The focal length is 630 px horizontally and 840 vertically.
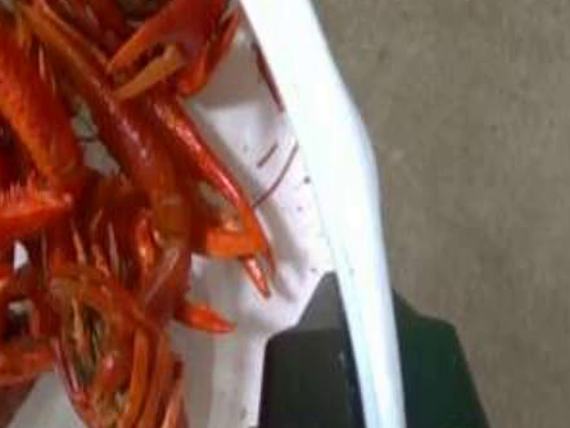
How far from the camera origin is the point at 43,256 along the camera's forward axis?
14.3 centimetres

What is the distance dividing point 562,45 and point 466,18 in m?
0.10

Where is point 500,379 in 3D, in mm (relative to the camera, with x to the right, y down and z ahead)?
(238, 138, 681)

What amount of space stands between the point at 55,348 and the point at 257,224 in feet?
0.17

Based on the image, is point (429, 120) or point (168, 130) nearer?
point (168, 130)

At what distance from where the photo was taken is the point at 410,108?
2.350 ft

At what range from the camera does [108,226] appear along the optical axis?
144 millimetres

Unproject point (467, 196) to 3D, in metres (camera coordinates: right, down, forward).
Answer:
(0.203, -0.014, 0.693)

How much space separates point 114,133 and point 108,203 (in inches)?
0.50

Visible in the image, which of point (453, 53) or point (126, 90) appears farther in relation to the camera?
point (453, 53)

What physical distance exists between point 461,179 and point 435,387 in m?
0.62

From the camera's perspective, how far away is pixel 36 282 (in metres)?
0.14

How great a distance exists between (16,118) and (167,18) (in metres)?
0.04

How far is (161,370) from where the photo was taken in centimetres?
14.5

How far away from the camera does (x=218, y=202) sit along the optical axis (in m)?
0.15

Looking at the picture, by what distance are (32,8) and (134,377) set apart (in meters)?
0.06

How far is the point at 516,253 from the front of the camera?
0.68m

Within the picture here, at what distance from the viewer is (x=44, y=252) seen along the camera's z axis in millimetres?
143

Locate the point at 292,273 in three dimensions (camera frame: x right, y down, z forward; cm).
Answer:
(0.2, 1.1, 15.4)

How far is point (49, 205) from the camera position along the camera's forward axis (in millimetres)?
137

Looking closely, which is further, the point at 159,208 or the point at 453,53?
the point at 453,53
